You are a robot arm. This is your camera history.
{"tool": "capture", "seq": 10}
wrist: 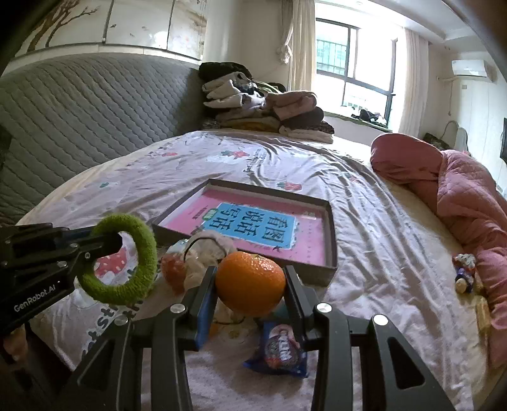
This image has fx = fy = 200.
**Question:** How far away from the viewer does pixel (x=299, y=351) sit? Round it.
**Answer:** Pixel (x=299, y=351) is at a depth of 16 centimeters.

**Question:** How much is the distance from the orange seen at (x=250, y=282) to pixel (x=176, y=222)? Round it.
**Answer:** The orange seen at (x=250, y=282) and pixel (x=176, y=222) are 30 centimeters apart.

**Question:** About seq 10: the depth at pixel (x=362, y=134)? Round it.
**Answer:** The distance from the camera to pixel (x=362, y=134) is 234 centimeters.

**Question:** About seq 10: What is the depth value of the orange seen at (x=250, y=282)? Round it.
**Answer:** The picture puts the orange seen at (x=250, y=282) at a depth of 9 centimeters.

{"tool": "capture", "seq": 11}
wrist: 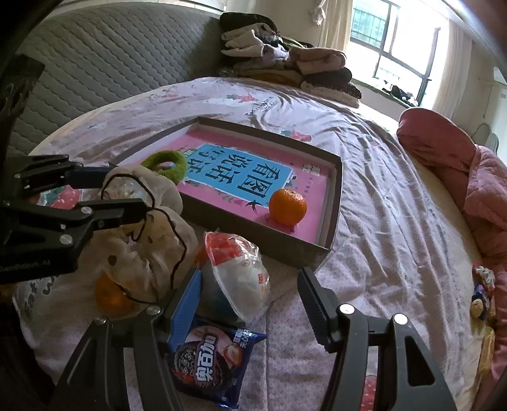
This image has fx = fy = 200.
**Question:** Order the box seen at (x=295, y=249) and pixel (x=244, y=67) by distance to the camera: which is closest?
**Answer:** In the depth comparison of the box seen at (x=295, y=249) and pixel (x=244, y=67), the closer one is the box seen at (x=295, y=249).

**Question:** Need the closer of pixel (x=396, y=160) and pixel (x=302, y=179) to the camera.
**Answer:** Measured from the camera, the closer of pixel (x=396, y=160) and pixel (x=302, y=179) is pixel (x=302, y=179).

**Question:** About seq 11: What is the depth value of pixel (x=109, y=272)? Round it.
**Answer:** As far as I can tell, pixel (x=109, y=272) is 11 centimeters from the camera.

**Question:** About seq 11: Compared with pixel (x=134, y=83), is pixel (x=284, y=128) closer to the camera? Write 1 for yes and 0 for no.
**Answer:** 1

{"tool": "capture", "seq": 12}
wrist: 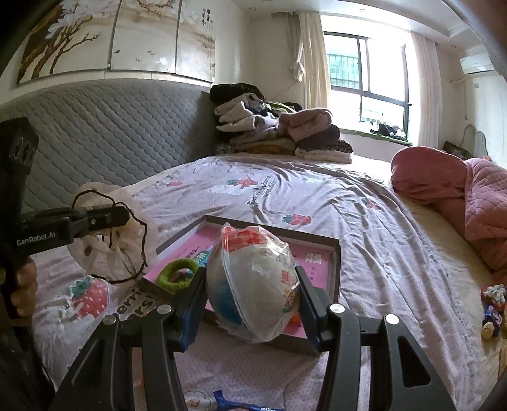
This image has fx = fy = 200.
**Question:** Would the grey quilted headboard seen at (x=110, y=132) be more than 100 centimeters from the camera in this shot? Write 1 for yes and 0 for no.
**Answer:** 0

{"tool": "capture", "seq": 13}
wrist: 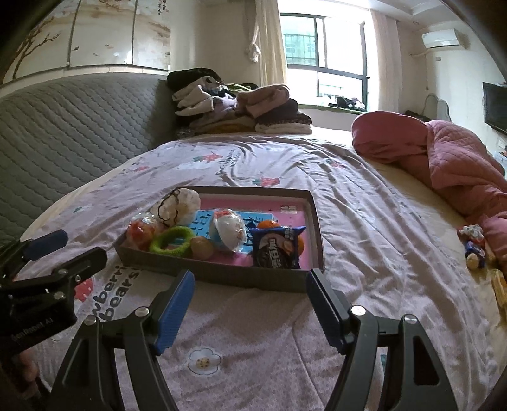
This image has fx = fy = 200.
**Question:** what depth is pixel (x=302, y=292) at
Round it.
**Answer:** The distance between the camera and pixel (x=302, y=292) comes out to 21 centimeters.

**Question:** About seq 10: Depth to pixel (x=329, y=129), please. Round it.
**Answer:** In camera coordinates, pixel (x=329, y=129) has a depth of 119 centimeters.

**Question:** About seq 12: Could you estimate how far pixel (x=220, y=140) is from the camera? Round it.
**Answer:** The scene depth at pixel (x=220, y=140) is 140 centimeters.

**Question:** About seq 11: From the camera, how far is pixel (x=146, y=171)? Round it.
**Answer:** The scene depth at pixel (x=146, y=171) is 13 centimeters.

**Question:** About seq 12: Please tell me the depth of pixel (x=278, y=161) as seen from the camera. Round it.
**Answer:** Pixel (x=278, y=161) appears at a camera distance of 92 centimeters.

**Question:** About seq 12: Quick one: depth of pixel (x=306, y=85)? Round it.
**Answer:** Pixel (x=306, y=85) has a depth from the camera of 205 centimeters.

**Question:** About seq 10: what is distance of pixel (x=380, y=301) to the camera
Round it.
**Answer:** Pixel (x=380, y=301) is at a depth of 23 centimeters.

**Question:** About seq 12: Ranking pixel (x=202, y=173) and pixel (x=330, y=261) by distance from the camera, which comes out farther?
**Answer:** Of pixel (x=202, y=173) and pixel (x=330, y=261), the one sitting further away is pixel (x=202, y=173).

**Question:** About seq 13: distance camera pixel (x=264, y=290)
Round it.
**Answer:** Pixel (x=264, y=290) is at a depth of 22 centimeters.

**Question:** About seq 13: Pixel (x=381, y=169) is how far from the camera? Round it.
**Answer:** Measured from the camera, pixel (x=381, y=169) is 59 centimeters away.

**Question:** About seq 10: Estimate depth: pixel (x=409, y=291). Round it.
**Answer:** From the lens, pixel (x=409, y=291) is about 23 centimeters away.

